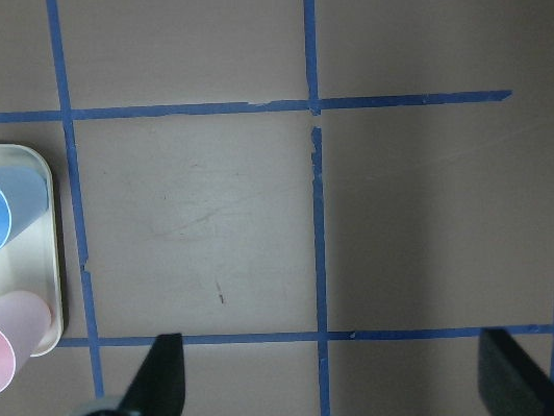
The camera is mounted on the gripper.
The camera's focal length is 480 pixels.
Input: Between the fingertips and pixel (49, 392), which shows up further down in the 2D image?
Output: Pixel (49, 392).
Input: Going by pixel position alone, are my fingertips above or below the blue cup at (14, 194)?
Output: Below.
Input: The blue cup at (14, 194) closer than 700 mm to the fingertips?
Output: Yes.
